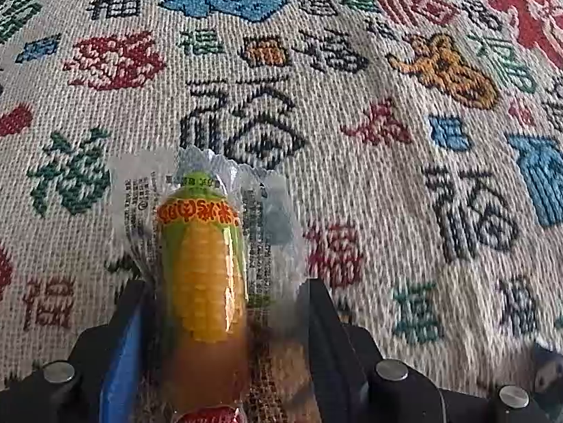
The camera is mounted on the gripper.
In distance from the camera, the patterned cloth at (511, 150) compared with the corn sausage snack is farther.
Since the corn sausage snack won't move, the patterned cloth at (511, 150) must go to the left in the image to meet it.
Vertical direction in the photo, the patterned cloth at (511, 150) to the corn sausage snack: down.
